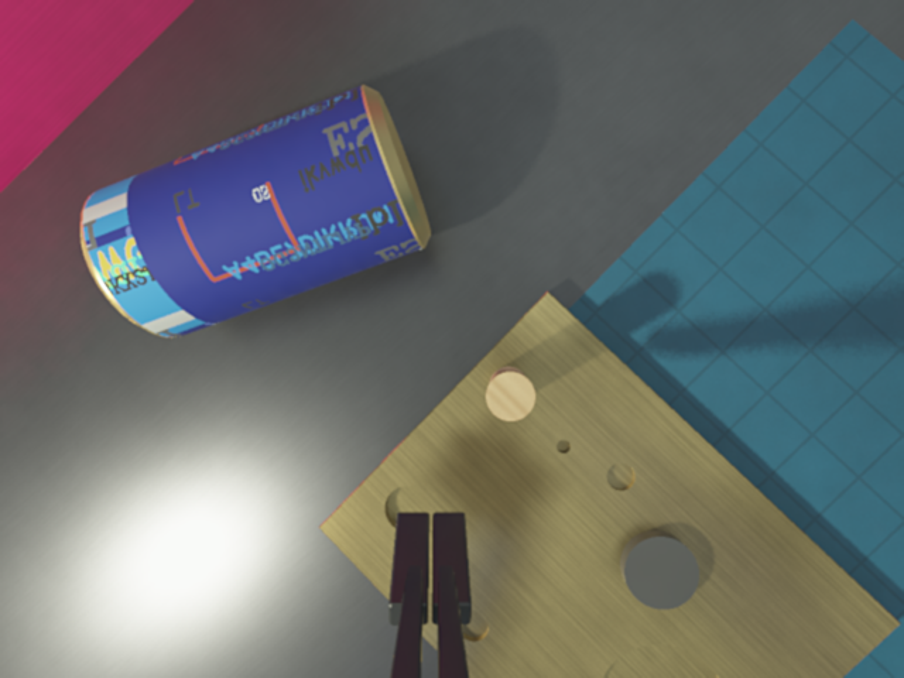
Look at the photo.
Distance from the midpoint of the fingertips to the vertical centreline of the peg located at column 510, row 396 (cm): 4 cm
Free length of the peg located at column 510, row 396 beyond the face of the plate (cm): 5 cm
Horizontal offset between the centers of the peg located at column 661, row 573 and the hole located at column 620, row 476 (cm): 4 cm
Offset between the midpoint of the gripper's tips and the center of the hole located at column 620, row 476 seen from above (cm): 7 cm
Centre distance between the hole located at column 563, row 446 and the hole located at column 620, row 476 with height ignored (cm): 3 cm
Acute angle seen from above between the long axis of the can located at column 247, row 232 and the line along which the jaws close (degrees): 19 degrees
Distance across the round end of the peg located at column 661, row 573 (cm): 3 cm
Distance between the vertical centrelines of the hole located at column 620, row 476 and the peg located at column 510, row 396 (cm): 6 cm
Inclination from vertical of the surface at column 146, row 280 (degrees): 60 degrees
